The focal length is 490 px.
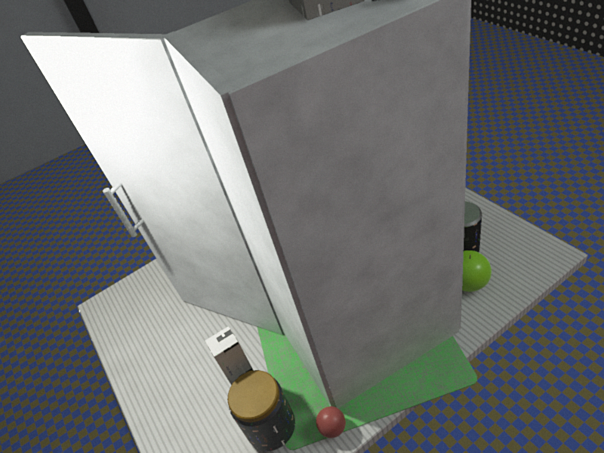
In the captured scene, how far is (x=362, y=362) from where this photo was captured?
803 millimetres

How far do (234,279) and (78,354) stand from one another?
1.46 m

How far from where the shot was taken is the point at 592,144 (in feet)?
7.60

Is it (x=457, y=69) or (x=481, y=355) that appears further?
(x=481, y=355)

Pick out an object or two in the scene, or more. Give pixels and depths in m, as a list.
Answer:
- jar (261, 410): 0.747 m
- ball (331, 422): 0.789 m

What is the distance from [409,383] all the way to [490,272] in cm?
26.6

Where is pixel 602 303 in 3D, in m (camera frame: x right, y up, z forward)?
(1.059, -0.272, 1.726)

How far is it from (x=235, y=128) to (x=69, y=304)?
2126mm

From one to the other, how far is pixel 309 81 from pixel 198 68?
0.370ft

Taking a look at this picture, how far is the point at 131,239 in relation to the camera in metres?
2.51

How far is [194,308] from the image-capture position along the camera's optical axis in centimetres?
108.6

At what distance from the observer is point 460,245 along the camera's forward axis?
748 mm

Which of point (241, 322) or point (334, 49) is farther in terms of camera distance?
point (241, 322)

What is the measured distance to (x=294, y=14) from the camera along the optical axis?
53.5 centimetres

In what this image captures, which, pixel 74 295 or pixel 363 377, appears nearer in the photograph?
pixel 363 377

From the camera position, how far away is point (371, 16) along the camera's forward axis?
1.606 ft

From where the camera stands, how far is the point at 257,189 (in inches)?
20.09

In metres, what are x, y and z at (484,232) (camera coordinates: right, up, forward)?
(0.398, -0.014, 1.070)
